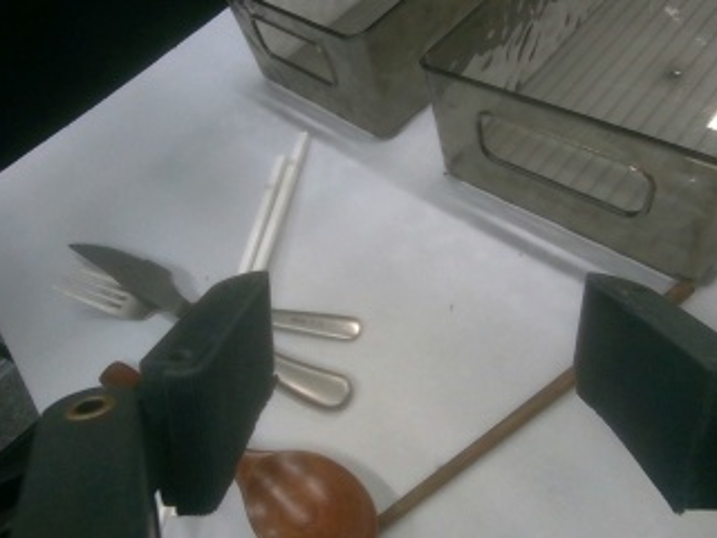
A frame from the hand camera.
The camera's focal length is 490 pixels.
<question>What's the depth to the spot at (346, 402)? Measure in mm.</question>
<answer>230 mm.</answer>
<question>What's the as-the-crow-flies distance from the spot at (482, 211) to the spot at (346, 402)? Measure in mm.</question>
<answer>126 mm.</answer>
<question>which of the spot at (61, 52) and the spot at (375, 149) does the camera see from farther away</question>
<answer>The spot at (61, 52).</answer>
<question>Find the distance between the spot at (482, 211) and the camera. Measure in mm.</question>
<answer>268 mm.</answer>
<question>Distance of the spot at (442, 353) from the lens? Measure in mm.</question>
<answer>231 mm.</answer>
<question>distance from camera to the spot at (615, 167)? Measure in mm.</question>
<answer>218 mm.</answer>
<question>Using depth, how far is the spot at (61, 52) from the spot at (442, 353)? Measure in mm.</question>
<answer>763 mm.</answer>
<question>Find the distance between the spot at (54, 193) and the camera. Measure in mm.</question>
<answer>395 mm.</answer>
